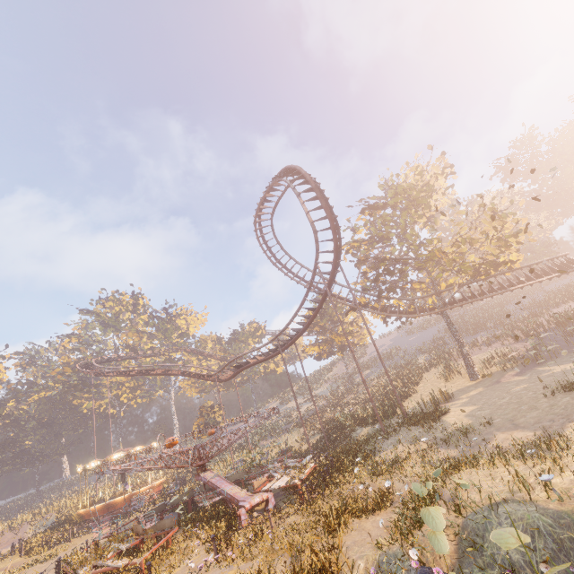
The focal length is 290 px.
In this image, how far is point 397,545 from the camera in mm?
6098

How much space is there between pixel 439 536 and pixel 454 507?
1.56m

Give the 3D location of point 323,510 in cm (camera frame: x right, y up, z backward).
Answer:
(129, -797, -1022)

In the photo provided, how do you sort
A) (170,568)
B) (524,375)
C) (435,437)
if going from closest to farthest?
(170,568), (435,437), (524,375)

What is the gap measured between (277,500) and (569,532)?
38.9ft

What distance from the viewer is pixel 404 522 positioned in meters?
6.79

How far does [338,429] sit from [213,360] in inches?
2192

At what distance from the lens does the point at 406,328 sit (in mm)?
74188

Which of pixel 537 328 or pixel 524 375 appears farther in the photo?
pixel 537 328

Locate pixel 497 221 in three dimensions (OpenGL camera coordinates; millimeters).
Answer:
(16065, 5035, -21922)

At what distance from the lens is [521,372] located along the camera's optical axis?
2148 cm

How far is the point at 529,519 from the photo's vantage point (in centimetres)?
513

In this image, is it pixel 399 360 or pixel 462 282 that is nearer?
pixel 462 282

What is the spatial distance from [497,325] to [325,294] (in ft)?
110

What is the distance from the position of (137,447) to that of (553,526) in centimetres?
3378

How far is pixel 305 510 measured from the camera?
11117 millimetres

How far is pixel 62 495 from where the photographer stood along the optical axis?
2216 inches

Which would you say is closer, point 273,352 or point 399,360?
point 273,352

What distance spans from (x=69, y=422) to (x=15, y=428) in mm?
8757

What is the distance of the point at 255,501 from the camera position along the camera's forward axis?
40.1 ft

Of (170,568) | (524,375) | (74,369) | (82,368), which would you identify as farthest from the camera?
(74,369)

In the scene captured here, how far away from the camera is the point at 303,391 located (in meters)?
65.7

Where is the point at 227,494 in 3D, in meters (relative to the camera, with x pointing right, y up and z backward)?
(-2.81, -9.79, -13.54)
